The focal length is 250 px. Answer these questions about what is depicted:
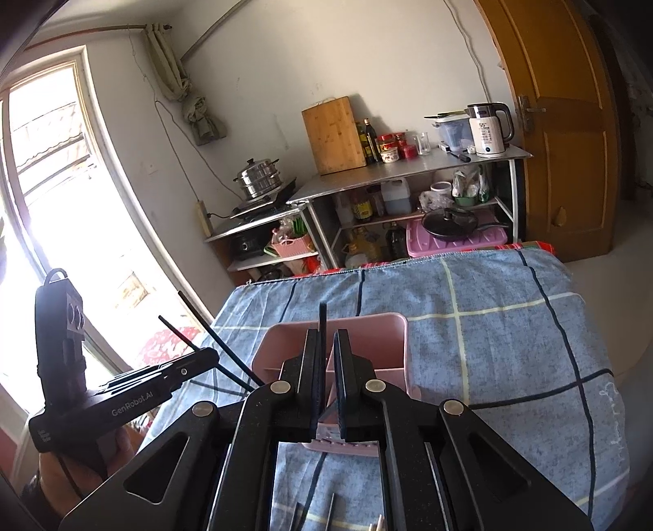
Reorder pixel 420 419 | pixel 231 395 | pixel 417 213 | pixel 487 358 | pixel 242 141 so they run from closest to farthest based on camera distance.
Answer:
pixel 420 419
pixel 487 358
pixel 231 395
pixel 417 213
pixel 242 141

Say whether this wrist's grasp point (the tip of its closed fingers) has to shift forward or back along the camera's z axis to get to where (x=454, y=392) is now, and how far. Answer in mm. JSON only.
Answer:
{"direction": "forward", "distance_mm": 123}

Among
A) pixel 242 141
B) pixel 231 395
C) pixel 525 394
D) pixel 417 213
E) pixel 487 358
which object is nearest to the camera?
pixel 525 394

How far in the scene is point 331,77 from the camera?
114.4cm

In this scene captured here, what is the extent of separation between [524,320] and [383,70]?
4.707 feet

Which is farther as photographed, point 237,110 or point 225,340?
point 237,110

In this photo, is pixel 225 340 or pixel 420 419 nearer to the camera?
pixel 420 419

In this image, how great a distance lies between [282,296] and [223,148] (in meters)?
1.52

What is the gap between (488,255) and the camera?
0.41 metres

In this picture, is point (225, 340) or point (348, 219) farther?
point (348, 219)

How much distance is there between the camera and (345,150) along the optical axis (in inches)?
52.60

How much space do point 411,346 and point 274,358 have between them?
0.646ft

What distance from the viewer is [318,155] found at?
1.42 metres

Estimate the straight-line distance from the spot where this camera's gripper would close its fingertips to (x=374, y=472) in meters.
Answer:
0.21

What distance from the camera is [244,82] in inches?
48.69

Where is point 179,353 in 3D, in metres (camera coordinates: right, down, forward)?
(-1.176, 0.643, 1.716)

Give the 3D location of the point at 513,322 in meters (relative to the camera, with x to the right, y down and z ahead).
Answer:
(0.274, 0.069, 0.285)

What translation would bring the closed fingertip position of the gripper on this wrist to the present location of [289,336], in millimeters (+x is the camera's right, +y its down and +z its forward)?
(-39, 31, 137)

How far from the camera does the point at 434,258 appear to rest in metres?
0.47

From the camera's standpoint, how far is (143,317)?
273.5 cm

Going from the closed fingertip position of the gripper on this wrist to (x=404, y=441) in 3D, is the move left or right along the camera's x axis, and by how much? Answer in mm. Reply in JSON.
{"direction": "right", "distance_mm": 20}

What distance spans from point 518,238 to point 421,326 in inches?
44.52

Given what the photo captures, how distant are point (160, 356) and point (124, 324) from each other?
1.72 meters

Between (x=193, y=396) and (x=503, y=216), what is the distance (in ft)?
4.97

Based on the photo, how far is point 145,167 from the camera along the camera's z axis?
1062mm

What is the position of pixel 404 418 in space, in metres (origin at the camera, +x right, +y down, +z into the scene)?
(0.023, 0.042, 0.061)

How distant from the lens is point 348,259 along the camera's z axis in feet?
5.01
